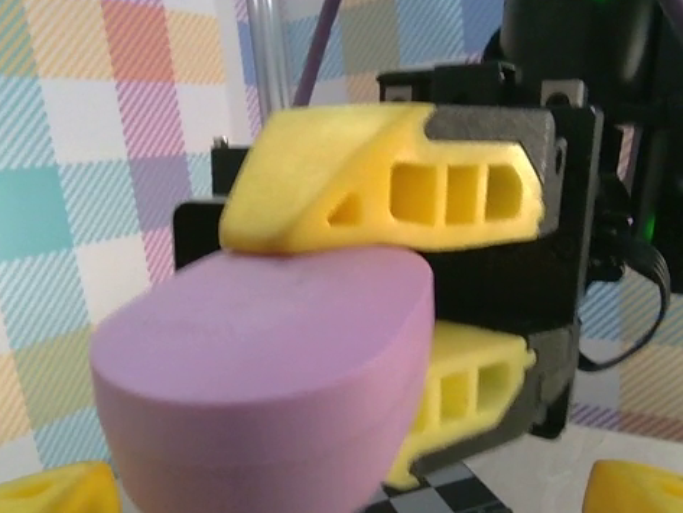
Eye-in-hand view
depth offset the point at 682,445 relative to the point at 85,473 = 0.48 m
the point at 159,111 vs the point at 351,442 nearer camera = The point at 351,442
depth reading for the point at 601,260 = 0.19 m
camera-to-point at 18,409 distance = 0.57 m
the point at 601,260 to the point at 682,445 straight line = 0.49 m
